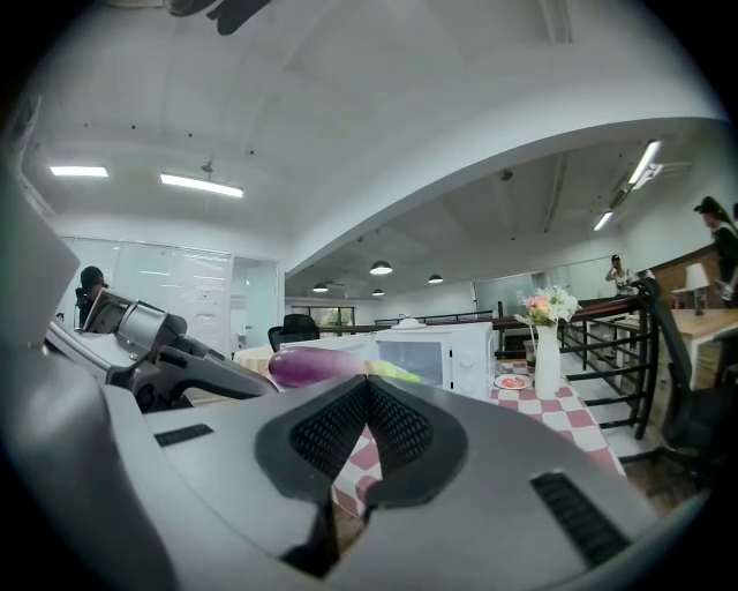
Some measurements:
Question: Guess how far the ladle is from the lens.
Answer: I can't tell, because I don't see any ladle.

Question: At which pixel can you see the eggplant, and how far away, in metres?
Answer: (316, 367), 0.15 metres

